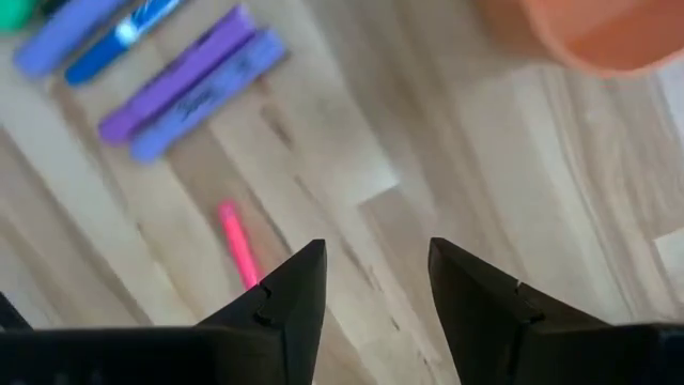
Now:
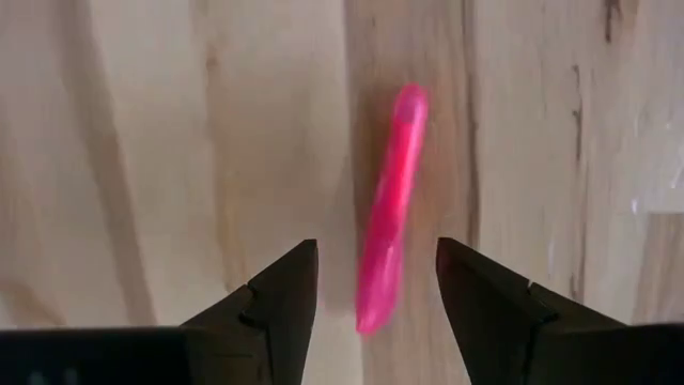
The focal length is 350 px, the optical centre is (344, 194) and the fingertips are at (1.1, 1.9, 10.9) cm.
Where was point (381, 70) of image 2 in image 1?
[208, 197]
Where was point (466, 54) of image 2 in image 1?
[237, 174]
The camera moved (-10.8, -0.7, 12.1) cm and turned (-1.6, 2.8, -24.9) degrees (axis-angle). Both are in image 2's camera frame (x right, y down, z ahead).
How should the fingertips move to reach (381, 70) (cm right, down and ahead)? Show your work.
Same point in image 1: (208, 197)
Lens distortion: small
Without the rotation = (208, 197) rotated by (1.6, -2.8, 24.9) degrees = (202, 125)
Shift in x = 202 − 381 = -179 px
Pixels from centre = 202 − 344 = -142 px
Depth = (focal length × move right − pixels from centre × move ahead) ÷ shift = (350 × (-10.8) − (-142) × 12.1) ÷ (-179) = (-3780 − (-1718.2)) ÷ (-179) = -2061.8 ÷ (-179) = 11.5 cm
Right of the camera = (x − centre x) × depth ÷ focal length = (381 − 344) × 11.5 ÷ 350 = 1.2 cm
Down from the camera = (y − centre y) × depth ÷ focal length = (70 − 194) × 11.5 ÷ 350 = -4.1 cm
Offset = (right, down, depth) − fingertips = (1.2, -4.1, 11.5) − (1.1, 1.9, 10.9) = (0.1, -6.0, 0.6) cm
Is that point where the fingertips would close? no
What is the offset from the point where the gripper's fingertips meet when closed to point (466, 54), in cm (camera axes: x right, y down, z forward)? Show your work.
Same point in image 1: (237, 174)
Lens distortion: small
Without the rotation = (237, 174) rotated by (1.6, -2.8, 24.9) degrees = (239, 116)
Shift in x = 239 − 466 = -227 px
Pixels from centre = 239 − 344 = -105 px
Depth = (focal length × move right − pixels from centre × move ahead) ÷ shift = (350 × (-10.8) − (-105) × 12.1) ÷ (-227) = (-3780 − (-1270.5)) ÷ (-227) = -2509.5 ÷ (-227) = 11.1 cm
Right of the camera = (x − centre x) × depth ÷ focal length = (466 − 344) × 11.1 ÷ 350 = 3.9 cm
Down from the camera = (y − centre y) × depth ÷ focal length = (54 − 194) × 11.1 ÷ 350 = -4.4 cm
Offset = (right, down, depth) − fingertips = (3.9, -4.4, 11.1) − (1.1, 1.9, 10.9) = (2.8, -6.3, 0.2) cm
Is that point where the fingertips would close? no
